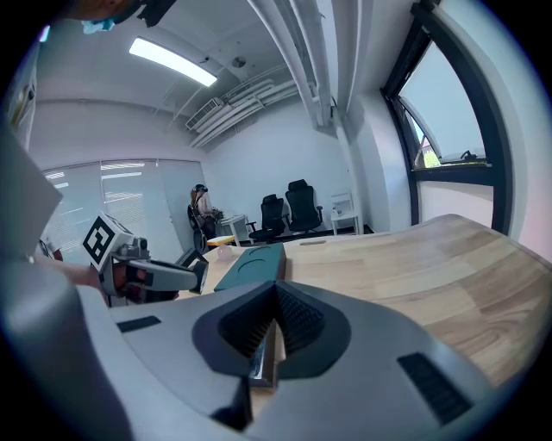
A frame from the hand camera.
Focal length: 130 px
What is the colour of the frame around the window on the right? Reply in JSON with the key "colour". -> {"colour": "black"}
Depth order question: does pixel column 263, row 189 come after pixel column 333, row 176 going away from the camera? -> Yes.
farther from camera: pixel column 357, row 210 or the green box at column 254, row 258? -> pixel column 357, row 210
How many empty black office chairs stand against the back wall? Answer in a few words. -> Two chairs
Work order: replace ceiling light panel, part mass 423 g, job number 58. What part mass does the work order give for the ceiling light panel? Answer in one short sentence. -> The part mass is given as 423 g.
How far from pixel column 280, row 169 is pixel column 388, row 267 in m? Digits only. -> 2.48
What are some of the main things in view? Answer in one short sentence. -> There is a wooden table, a green box, a gripper, office chairs, a seated person and a window.
